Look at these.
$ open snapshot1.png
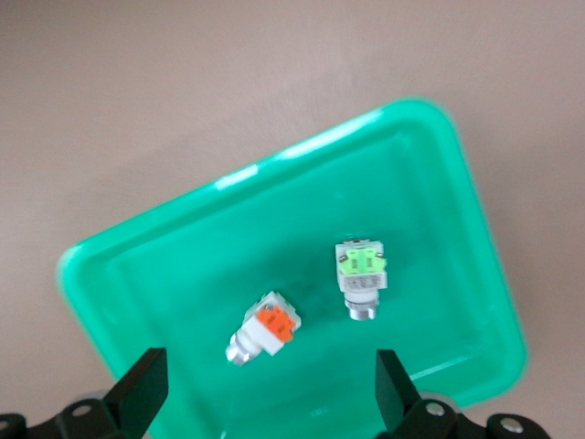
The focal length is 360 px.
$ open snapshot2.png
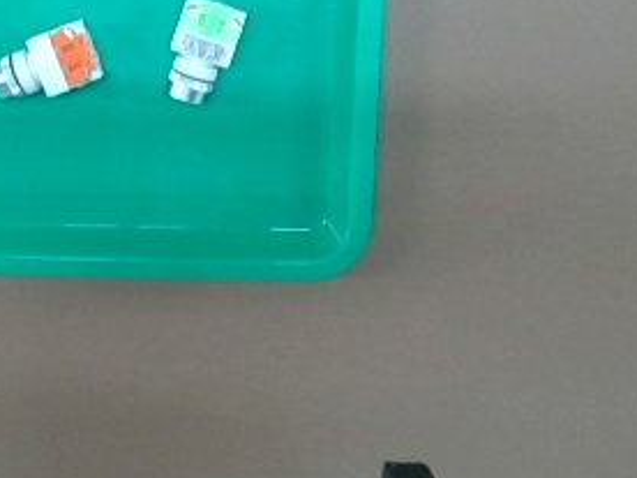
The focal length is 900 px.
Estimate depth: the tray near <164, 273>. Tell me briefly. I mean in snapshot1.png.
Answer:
31.0 centimetres, roughly.
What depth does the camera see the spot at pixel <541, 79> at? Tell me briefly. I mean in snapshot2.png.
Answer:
I'd say 57.2 centimetres.
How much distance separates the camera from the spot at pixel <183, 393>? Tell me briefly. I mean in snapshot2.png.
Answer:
61.7 centimetres.
